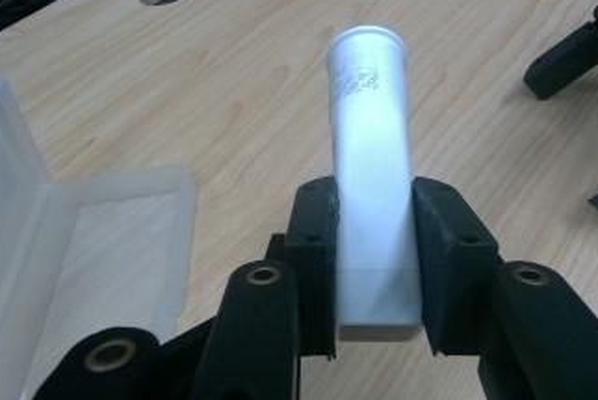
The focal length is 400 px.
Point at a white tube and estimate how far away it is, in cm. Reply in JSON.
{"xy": [377, 283], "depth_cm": 9.1}
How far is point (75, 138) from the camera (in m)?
0.257
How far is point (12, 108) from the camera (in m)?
0.163
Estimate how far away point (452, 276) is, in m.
0.076
